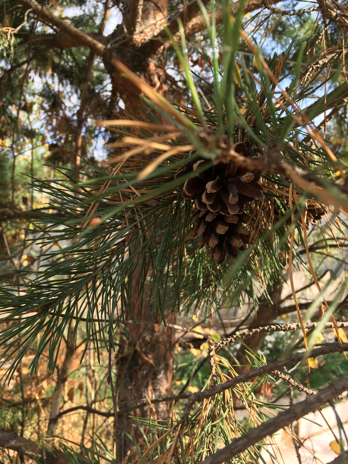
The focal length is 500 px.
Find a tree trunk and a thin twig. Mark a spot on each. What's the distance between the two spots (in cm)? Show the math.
Tree trunk: pixel (143, 370), depth ≈ 102.2 cm
Thin twig: pixel (293, 383), depth ≈ 51.3 cm
Offset in the image plane ≈ 22.7 cm
Depth offset = 102.2 − 51.3 = 50.9 cm
Straight-line distance = √(offset in the image plane² + depth offset²) = √(22.7² + 50.9²) = 55.7 cm
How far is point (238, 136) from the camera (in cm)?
47.5
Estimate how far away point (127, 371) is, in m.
1.03
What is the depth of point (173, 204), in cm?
54.2
